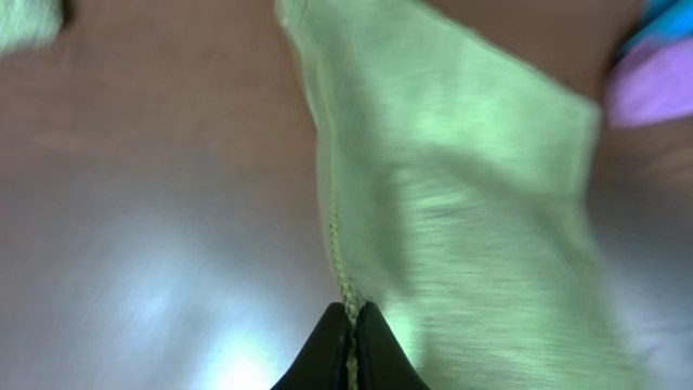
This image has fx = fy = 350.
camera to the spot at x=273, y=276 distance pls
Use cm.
27.1 cm

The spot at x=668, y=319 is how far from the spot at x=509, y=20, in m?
0.365 m

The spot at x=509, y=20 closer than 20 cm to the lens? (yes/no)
no

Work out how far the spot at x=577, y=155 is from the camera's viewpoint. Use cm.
32.1 cm

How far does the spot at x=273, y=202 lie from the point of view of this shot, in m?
0.264 m

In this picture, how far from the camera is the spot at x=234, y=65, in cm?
24.5 cm

